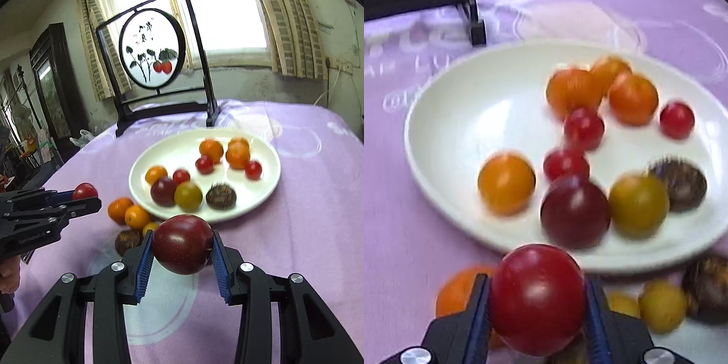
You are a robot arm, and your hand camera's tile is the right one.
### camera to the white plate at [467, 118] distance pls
roughly 30.6 cm

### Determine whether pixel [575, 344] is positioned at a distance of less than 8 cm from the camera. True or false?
false

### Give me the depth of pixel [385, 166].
roughly 27.7 cm

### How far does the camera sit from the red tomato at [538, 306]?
roughly 9.8 cm

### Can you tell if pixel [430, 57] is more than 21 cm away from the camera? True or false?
true

